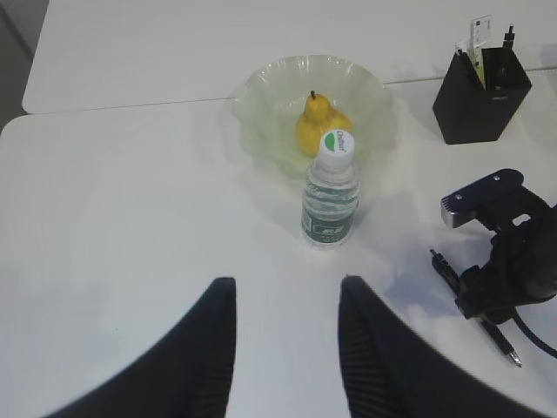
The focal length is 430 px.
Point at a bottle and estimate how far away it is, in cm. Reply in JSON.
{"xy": [329, 200], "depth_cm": 42.0}
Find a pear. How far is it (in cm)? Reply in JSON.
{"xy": [319, 117], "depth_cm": 53.2}
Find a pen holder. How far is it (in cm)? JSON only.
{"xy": [473, 113], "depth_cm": 54.2}
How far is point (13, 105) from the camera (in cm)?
122.2
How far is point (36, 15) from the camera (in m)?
1.16
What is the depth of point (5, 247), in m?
0.53
